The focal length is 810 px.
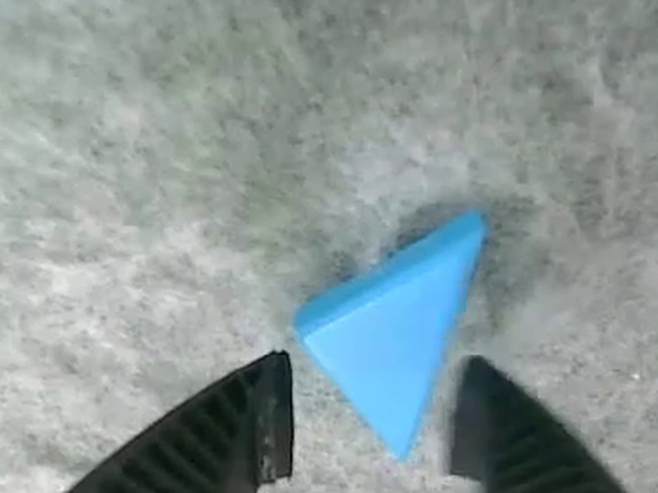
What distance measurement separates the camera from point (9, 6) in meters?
0.115

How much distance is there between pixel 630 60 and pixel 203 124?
6.3cm

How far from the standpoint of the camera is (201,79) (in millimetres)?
119

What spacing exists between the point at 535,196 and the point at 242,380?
5.3 cm

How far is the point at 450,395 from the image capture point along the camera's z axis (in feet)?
0.471

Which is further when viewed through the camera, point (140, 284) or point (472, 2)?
point (140, 284)

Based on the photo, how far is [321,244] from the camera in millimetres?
130

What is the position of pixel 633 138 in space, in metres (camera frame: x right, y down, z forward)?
(0.046, -0.016, 0.120)

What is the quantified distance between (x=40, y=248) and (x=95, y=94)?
0.029m

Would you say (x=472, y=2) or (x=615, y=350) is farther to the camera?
(x=615, y=350)

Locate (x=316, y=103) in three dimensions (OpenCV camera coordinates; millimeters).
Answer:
(-2, -21, 119)

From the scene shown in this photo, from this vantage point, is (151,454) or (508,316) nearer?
(151,454)

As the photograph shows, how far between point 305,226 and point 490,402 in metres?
0.040

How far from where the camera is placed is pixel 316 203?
12.7 centimetres

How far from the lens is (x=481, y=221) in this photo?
0.121m

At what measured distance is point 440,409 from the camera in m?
0.145

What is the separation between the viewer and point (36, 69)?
11.9 centimetres
